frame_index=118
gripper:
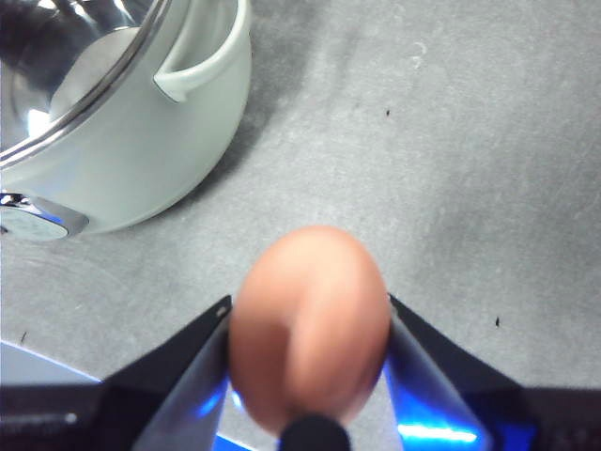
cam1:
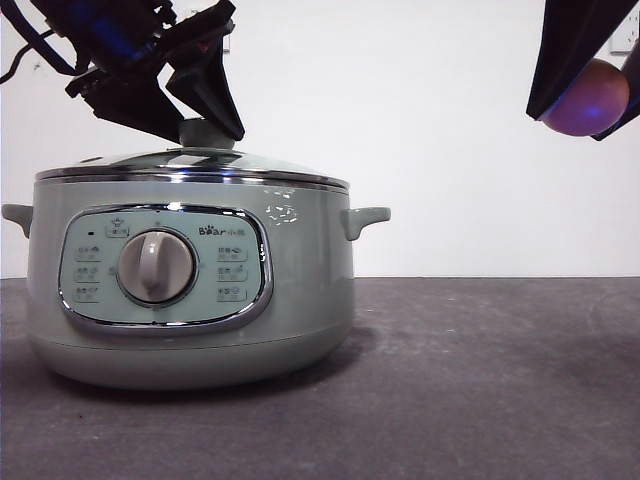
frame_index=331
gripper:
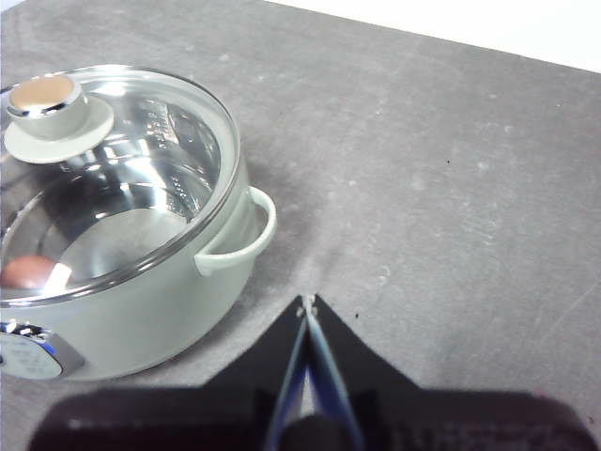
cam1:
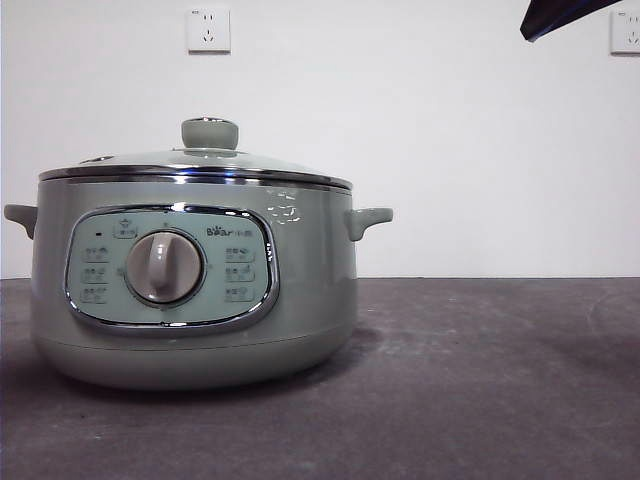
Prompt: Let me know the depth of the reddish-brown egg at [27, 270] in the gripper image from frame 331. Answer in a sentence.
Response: That's 31.7cm.

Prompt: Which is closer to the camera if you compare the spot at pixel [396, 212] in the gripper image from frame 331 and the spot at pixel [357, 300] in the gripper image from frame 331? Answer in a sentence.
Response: That's the spot at pixel [357, 300] in the gripper image from frame 331.

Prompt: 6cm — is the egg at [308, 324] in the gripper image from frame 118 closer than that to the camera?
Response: No

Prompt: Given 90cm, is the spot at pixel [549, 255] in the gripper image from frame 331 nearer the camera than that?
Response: Yes

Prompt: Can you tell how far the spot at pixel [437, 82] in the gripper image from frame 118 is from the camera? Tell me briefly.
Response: Around 31.7cm.

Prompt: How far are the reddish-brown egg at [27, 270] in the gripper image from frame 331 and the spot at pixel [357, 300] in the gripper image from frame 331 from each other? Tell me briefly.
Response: Best guess: 26.7cm.

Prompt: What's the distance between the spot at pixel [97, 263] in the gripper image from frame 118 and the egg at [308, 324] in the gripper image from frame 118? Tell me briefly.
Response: Straight line: 29.6cm.

